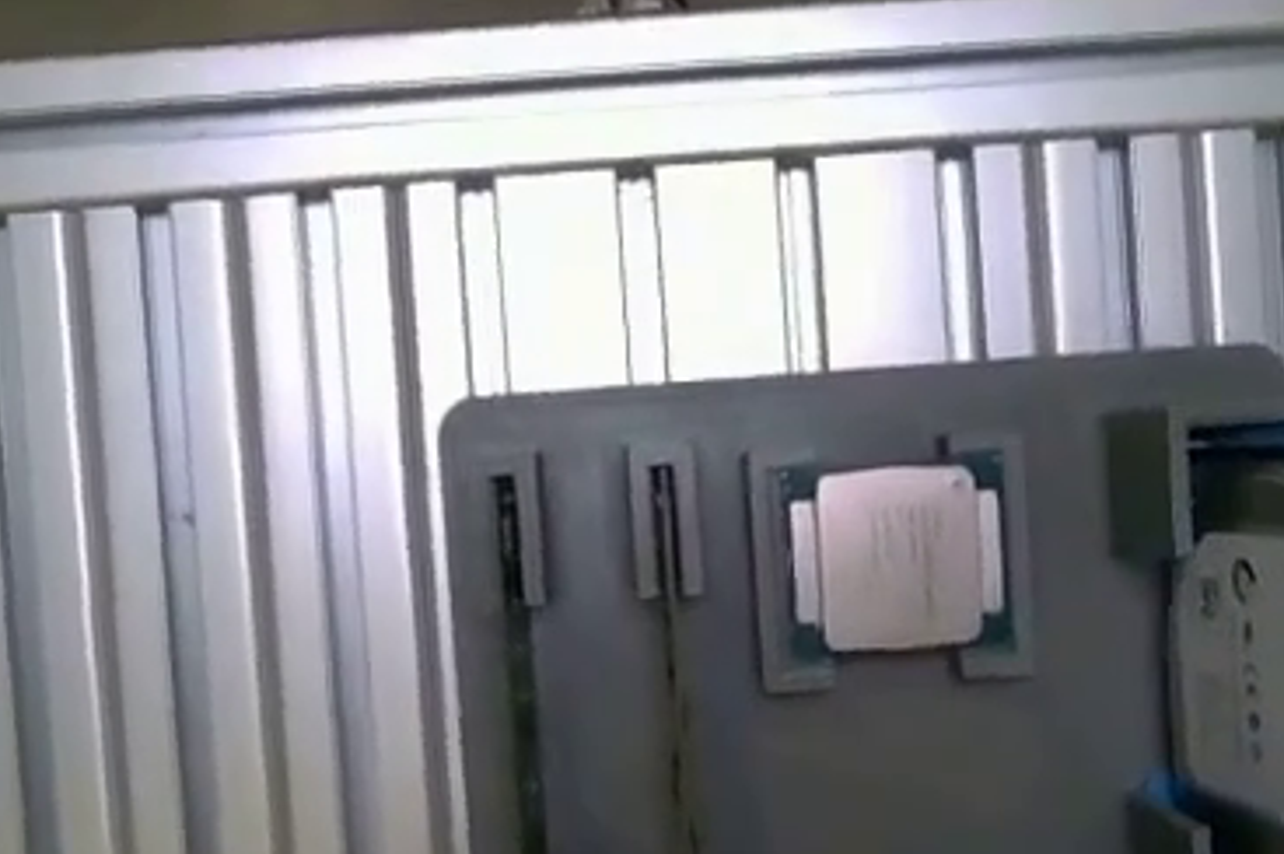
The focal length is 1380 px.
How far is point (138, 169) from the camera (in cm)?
34.1
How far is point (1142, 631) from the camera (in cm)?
33.6
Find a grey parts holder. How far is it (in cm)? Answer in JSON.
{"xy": [928, 799], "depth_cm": 33.6}
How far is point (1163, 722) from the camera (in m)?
0.337
